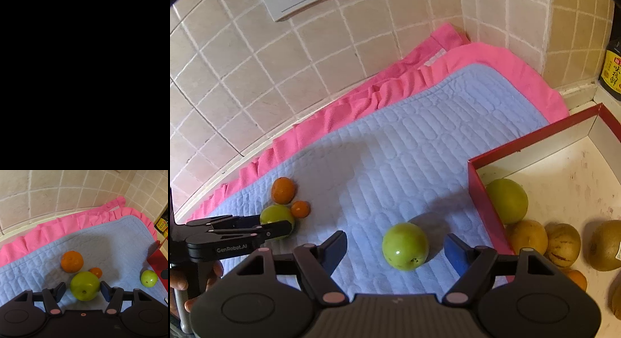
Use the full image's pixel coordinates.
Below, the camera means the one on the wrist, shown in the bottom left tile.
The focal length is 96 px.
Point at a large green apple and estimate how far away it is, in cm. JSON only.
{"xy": [85, 286], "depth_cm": 13.4}
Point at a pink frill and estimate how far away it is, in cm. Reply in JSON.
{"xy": [52, 232], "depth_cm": 20.9}
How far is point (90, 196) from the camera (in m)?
0.262
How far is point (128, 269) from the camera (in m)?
0.230
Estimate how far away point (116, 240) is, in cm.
28.2
